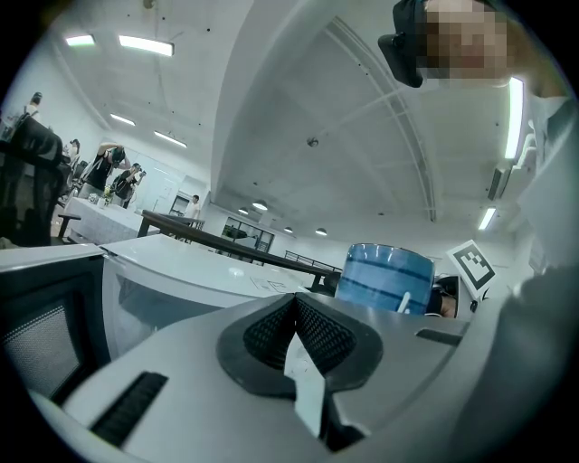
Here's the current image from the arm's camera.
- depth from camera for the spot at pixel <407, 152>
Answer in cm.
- About 194.1 centimetres.
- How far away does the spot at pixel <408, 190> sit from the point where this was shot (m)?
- About 2.864 metres.
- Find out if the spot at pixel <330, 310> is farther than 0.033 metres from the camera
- Yes.
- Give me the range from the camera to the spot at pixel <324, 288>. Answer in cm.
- About 93.1 centimetres.
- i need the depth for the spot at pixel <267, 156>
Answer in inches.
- About 127.2 inches.
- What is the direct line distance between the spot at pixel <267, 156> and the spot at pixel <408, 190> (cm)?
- About 378.6 centimetres.
